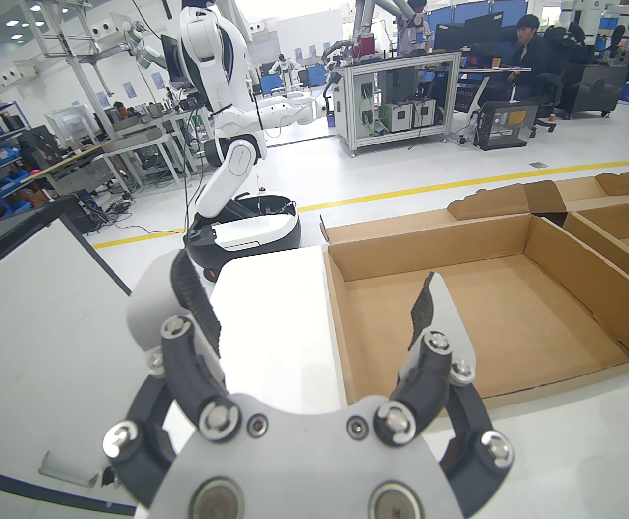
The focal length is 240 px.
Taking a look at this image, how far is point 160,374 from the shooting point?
0.075 metres

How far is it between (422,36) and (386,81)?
640mm

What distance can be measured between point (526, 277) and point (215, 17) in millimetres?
1244

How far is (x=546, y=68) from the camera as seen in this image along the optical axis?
213.8cm

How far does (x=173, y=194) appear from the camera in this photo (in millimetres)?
2878

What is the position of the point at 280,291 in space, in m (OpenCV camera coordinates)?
(-0.045, 0.049, 0.398)

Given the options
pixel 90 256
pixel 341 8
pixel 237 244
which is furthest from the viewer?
pixel 341 8

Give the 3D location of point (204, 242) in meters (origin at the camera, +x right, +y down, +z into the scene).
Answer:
(-0.573, -0.112, 1.308)

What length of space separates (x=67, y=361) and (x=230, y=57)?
114.0 cm

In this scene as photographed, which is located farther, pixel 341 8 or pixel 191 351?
pixel 341 8

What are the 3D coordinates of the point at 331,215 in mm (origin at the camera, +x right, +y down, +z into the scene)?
(203, -393, 1947)

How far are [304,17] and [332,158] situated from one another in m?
3.230

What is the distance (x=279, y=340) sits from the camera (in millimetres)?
330

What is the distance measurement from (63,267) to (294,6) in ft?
18.734

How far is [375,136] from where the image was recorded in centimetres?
278.5

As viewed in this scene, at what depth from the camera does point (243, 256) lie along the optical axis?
4.275 feet

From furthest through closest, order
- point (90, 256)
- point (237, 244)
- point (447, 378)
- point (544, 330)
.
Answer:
point (237, 244) → point (90, 256) → point (544, 330) → point (447, 378)

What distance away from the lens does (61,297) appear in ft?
1.159

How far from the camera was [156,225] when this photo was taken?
7.757ft

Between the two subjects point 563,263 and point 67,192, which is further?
point 67,192

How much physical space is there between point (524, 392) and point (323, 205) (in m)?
1.977

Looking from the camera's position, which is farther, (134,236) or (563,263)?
(134,236)

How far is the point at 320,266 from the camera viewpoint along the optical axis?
0.427m
